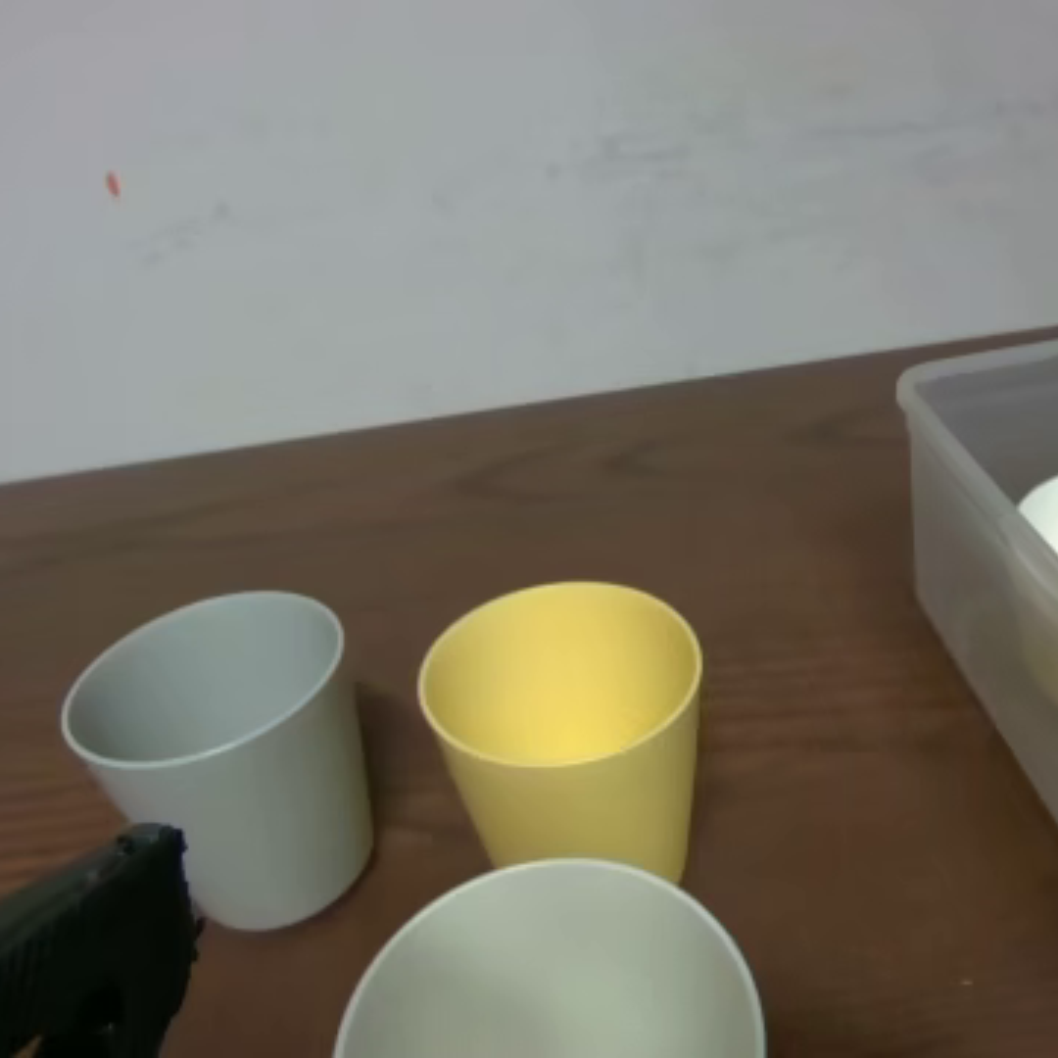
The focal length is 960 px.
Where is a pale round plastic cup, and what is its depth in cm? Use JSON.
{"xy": [230, 674], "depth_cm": 30.5}
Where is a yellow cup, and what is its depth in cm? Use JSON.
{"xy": [556, 680], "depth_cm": 30.0}
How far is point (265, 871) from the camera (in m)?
0.273
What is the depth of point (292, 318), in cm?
55.0
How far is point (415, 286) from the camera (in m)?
0.549
